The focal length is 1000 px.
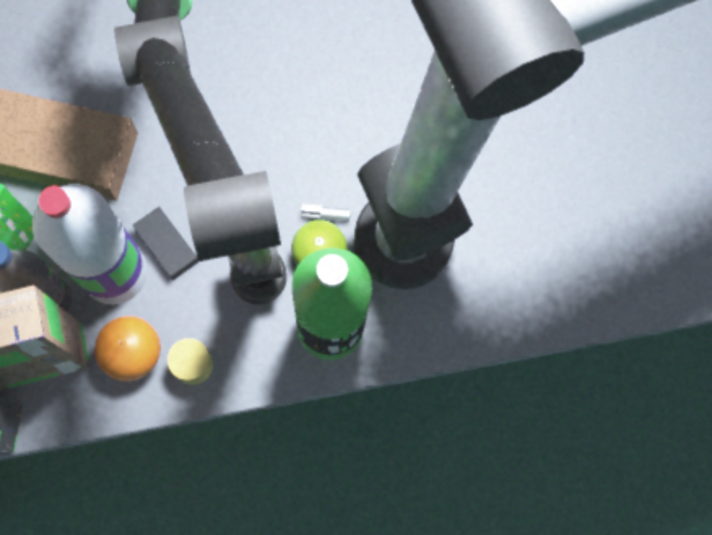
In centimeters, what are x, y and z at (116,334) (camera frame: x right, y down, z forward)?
(-29.7, 8.2, 123.8)

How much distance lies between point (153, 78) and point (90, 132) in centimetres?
48.3

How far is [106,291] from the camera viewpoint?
125.1 centimetres

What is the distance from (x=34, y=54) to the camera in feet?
4.61

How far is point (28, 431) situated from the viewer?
127.9 cm

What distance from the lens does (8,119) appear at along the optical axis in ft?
4.34

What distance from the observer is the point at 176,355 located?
1260 mm

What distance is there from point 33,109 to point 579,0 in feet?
2.69

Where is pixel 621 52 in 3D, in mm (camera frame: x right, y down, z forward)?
(378, -306, 1433)

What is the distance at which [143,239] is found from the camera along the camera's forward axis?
1319 mm

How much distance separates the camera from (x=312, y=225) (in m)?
1.29

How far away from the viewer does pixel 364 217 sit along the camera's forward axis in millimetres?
1325

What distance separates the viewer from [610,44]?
1.44 m

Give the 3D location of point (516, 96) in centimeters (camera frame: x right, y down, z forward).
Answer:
(12.6, -13.5, 79.4)
